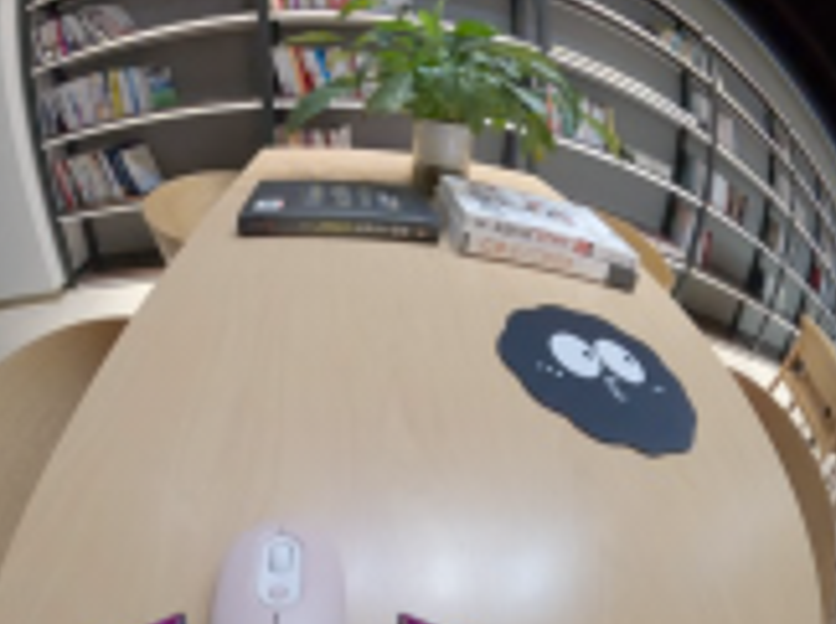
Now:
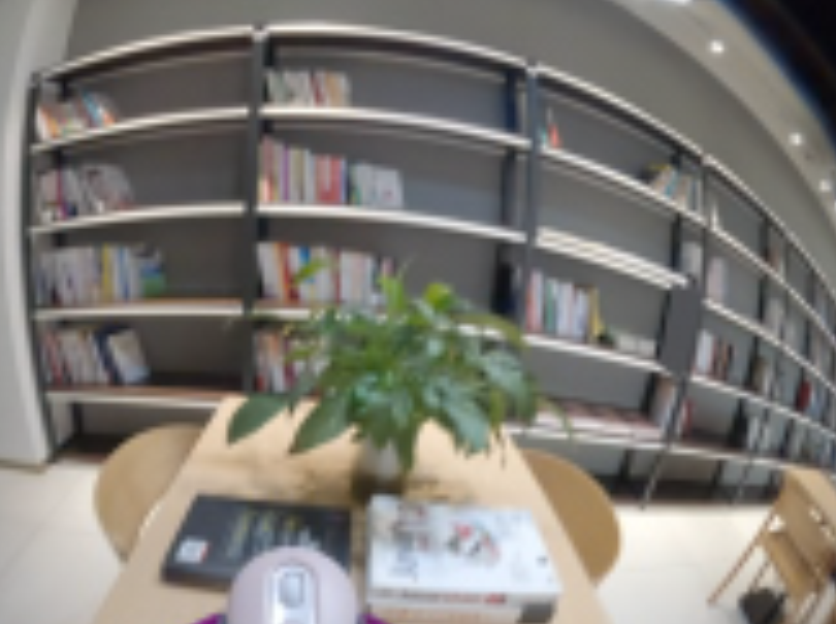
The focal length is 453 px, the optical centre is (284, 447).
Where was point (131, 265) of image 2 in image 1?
[140, 83]
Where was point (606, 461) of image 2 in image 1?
hidden
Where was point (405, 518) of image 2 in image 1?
[477, 189]
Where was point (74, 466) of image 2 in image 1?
[92, 287]
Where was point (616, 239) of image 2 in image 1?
[627, 73]
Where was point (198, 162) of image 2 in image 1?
out of view
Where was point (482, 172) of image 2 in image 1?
out of view
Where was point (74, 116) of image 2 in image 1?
out of view
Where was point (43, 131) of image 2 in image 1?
out of view
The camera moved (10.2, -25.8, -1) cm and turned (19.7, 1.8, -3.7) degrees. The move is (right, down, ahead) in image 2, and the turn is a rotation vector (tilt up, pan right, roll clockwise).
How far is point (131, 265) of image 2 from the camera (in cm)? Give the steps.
Same point in image 1: (140, 83)
Lens distortion: too large to triangulate
Estimated depth ≈ 186.4 cm
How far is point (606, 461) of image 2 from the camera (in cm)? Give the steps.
Same point in image 1: hidden, so can't triangulate
Estimated depth ≈ 222.5 cm
